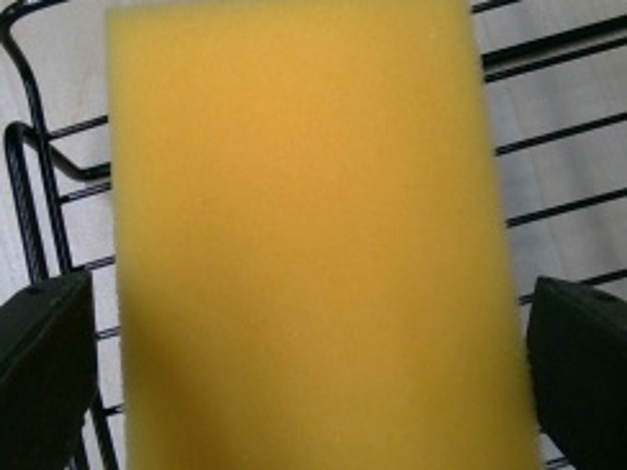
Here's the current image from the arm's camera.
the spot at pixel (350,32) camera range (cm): 10.9
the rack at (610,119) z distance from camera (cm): 17.4
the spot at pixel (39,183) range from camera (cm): 16.9
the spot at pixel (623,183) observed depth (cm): 17.3
